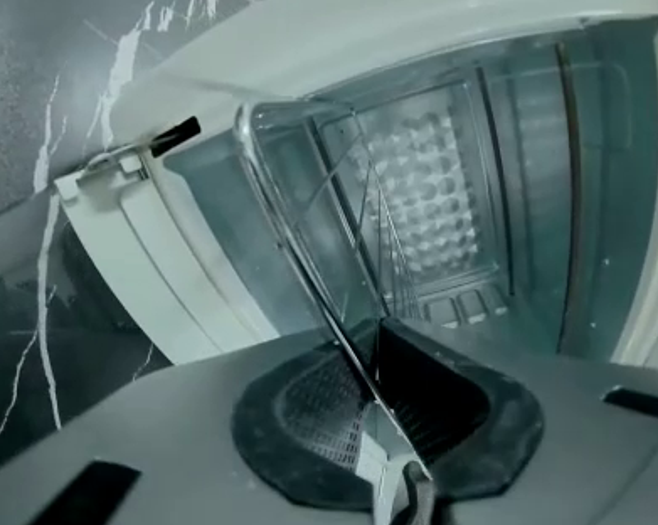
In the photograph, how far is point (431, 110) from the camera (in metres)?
0.244

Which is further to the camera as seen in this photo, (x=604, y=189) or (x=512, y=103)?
(x=512, y=103)

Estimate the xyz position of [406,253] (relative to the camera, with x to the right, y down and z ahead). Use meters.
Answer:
(0.114, -0.011, 0.367)

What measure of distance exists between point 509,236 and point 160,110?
1.127 ft

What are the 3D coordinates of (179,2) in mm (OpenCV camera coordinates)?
(-128, -185, 120)

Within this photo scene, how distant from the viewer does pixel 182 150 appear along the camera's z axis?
0.085m

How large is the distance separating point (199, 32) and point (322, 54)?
18.7cm

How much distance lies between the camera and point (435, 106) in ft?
0.790

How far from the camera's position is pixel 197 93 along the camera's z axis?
64 mm

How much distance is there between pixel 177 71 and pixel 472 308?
39.1 cm

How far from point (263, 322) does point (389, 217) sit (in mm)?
251

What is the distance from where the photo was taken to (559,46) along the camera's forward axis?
6.5cm

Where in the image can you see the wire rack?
[307,224]

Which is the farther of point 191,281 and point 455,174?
point 455,174

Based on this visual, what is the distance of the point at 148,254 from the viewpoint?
88 mm

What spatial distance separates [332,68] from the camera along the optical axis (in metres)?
0.056

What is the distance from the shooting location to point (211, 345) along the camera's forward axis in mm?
109

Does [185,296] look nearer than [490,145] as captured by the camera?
Yes
